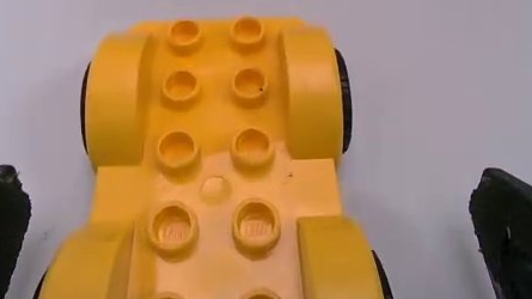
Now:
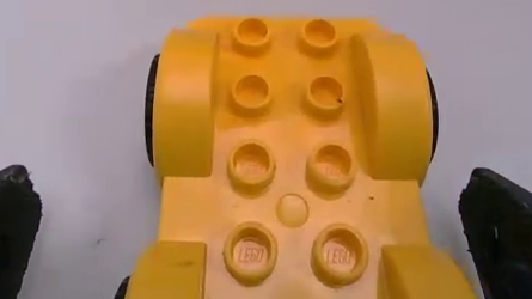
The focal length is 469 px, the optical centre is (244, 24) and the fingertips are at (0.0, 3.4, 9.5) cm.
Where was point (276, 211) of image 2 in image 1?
[200, 192]
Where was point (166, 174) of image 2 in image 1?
[99, 164]
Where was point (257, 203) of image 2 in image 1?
[183, 186]
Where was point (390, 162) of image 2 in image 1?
[304, 141]
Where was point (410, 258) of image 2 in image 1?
[318, 226]
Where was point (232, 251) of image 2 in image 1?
[157, 229]
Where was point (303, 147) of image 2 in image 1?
[226, 133]
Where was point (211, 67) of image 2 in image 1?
[139, 65]
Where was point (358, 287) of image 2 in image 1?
[273, 257]
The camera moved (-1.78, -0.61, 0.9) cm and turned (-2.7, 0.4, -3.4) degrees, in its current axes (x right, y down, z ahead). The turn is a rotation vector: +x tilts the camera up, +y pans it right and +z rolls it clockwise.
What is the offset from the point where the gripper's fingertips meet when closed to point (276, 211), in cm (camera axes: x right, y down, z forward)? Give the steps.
Match in image 1: (200, 192)
Lens distortion: small
Without the rotation = (200, 192) rotated by (2.7, -0.4, 3.4) degrees = (188, 165)
Shift in x = 188 - 276 = -88 px
Pixels from centre = 188 - 244 = -56 px
Depth = (focal length * move right - pixels from centre * move ahead) / shift = (469 * (-1.78) - (-56) * 0.9) / (-88) = (-834.82 - (-50.4)) / (-88) = -784.42 / (-88) = 8.9 cm
Right of the camera = (x - centre x) * depth / focal length = (276 - 244) * 8.9 / 469 = 0.6 cm
Down from the camera = (y - centre y) * depth / focal length = (211 - 24) * 8.9 / 469 = 3.5 cm
Offset = (right, down, depth) - fingertips = (0.6, 3.5, 8.9) - (0.0, 3.4, 9.5) = (0.6, 0.1, -0.6) cm
Is that point where the fingertips would close? yes
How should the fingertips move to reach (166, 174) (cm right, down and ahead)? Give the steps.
Match in image 1: (99, 164)
Lens distortion: small
Without the rotation = (99, 164) rotated by (2.7, -0.4, 3.4) degrees = (90, 132)
Shift in x = 90 - 166 = -76 px
Pixels from centre = 90 - 244 = -154 px
Depth = (focal length * move right - pixels from centre * move ahead) / shift = (469 * (-1.78) - (-154) * 0.9) / (-76) = (-834.82 - (-138.6)) / (-76) = -696.22 / (-76) = 9.2 cm
Right of the camera = (x - centre x) * depth / focal length = (166 - 244) * 9.2 / 469 = -1.5 cm
Down from the camera = (y - centre y) * depth / focal length = (174 - 24) * 9.2 / 469 = 2.9 cm
Offset = (right, down, depth) - fingertips = (-1.5, 2.9, 9.2) - (0.0, 3.4, 9.5) = (-1.5, -0.5, -0.3) cm
Is that point where the fingertips would close? yes
